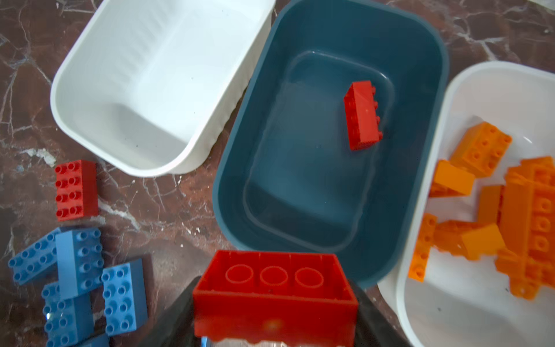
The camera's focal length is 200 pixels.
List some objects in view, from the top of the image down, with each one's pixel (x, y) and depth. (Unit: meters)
- white plastic bin: [149, 88]; 0.259 m
- orange toy brick: [479, 151]; 0.205 m
- dark blue plastic bin: [288, 178]; 0.231 m
- orange toy brick: [449, 180]; 0.176 m
- orange toy brick: [491, 199]; 0.201 m
- orange toy brick: [471, 240]; 0.168 m
- orange toy brick: [424, 242]; 0.193 m
- blue toy brick: [80, 264]; 0.209 m
- blue toy brick: [124, 295]; 0.209 m
- blue toy brick: [70, 322]; 0.206 m

